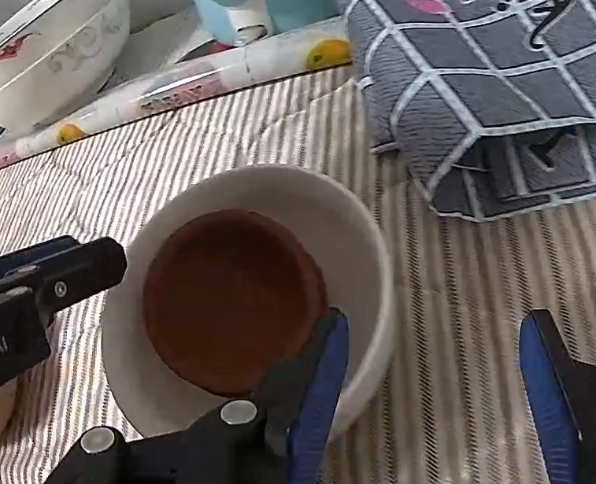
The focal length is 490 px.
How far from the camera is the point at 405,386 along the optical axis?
19.6 centimetres

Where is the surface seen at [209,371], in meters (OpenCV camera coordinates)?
(-0.037, 0.051, 0.187)

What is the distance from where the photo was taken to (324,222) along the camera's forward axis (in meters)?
0.196

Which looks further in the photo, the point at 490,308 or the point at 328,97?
the point at 328,97

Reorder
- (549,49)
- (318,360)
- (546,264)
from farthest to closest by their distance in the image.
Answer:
(549,49)
(546,264)
(318,360)

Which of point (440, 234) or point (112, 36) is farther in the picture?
point (112, 36)

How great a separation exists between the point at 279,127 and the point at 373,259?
6.78 inches

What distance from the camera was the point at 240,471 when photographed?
2.95 inches

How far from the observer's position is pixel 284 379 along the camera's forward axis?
0.096 metres

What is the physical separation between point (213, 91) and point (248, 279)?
0.664 feet

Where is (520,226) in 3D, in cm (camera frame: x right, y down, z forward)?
(10.5, -0.7, 21.4)

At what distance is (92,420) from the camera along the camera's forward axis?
248 mm

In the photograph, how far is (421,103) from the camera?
202mm

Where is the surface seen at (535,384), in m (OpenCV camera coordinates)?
(0.050, 0.033, 0.094)

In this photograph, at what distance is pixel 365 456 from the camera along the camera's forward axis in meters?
0.187

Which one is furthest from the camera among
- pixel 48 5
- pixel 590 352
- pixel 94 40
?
pixel 48 5

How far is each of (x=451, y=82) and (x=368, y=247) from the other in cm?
8.6

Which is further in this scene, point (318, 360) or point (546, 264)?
point (546, 264)

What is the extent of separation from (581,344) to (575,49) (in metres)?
0.159

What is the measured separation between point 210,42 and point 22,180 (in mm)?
229

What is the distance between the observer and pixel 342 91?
0.313 m

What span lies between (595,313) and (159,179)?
284mm

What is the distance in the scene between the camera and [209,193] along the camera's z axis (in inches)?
8.48
